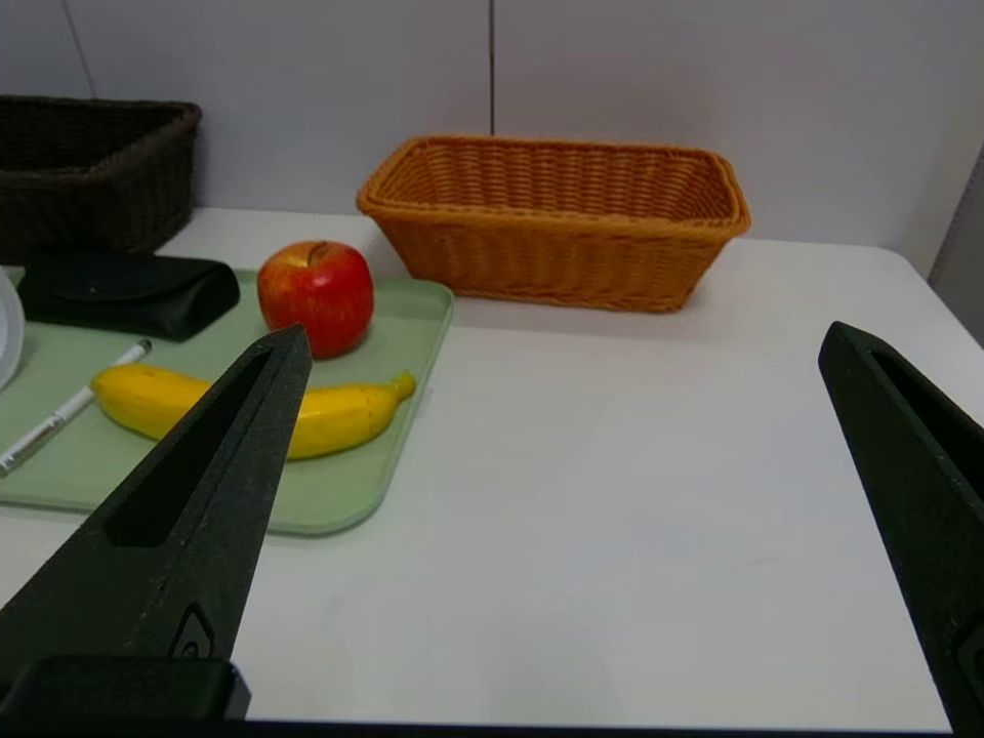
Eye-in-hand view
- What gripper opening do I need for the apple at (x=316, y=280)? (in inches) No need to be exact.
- 3 in
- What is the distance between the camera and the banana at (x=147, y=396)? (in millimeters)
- 385 mm
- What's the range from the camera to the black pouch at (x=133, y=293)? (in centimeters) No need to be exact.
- 48 cm
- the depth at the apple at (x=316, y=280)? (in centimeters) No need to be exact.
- 43 cm
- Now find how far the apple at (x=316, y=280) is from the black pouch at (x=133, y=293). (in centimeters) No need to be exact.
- 16 cm
